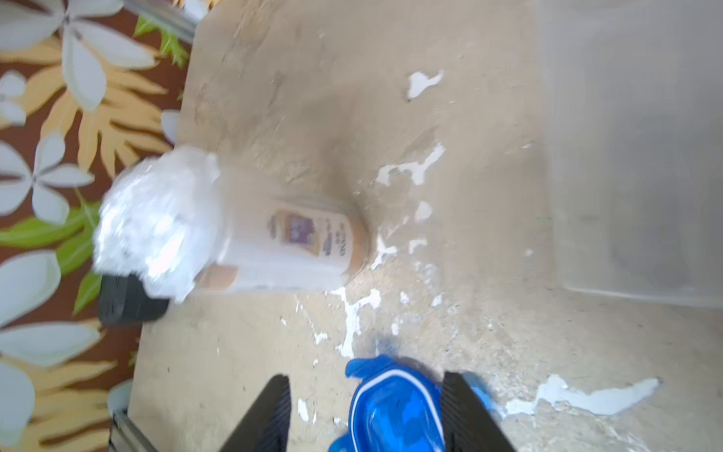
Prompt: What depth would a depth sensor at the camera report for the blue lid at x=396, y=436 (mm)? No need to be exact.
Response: 232mm.

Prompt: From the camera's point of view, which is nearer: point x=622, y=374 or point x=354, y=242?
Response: Point x=622, y=374.

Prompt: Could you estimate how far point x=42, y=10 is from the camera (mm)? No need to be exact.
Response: 546mm.

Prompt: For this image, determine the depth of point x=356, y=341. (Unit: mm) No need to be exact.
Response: 266mm.

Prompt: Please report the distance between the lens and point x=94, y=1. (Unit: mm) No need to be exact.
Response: 599mm.

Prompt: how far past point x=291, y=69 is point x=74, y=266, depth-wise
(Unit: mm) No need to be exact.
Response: 183mm.

